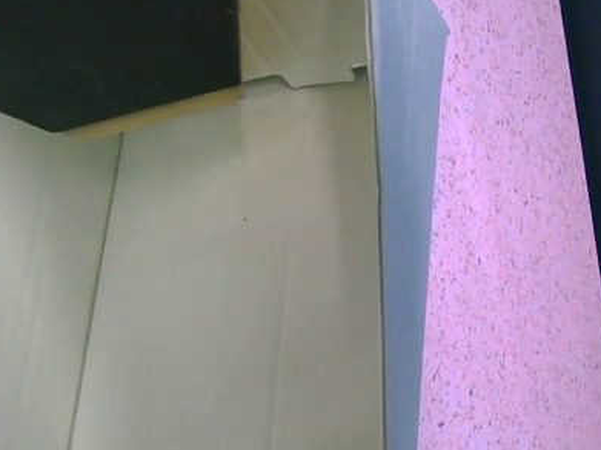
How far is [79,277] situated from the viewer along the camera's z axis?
0.172 meters

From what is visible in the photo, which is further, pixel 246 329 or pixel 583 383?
pixel 583 383

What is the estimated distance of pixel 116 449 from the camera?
0.164m

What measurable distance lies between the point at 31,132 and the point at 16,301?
44 mm

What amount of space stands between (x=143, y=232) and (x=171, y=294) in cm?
2.0

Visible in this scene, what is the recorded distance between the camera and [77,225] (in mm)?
174

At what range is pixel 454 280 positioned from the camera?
0.999ft

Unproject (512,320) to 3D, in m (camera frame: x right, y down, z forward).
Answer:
(0.127, 0.057, 0.345)

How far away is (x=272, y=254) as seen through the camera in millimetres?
164

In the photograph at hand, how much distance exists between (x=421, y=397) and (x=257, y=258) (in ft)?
0.485

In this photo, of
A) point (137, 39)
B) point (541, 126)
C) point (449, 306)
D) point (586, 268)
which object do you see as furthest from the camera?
point (586, 268)

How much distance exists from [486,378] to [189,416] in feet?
0.687

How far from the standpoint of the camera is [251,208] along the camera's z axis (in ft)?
0.557

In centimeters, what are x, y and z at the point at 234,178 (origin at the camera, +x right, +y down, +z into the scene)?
(-1.8, -1.2, 17.3)

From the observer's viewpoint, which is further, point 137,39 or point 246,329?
point 246,329

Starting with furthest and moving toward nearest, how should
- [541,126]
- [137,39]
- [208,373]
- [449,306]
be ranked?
[541,126], [449,306], [208,373], [137,39]

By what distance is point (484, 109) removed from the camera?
13.49 inches

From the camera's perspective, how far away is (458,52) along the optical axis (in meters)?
0.326

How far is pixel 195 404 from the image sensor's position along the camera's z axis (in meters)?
0.160

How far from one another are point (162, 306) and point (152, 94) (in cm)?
7.5

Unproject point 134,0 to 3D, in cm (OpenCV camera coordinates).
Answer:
(-2.3, -3.1, 9.0)

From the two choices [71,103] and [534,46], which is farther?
[534,46]

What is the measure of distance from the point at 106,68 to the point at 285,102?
7.5 centimetres
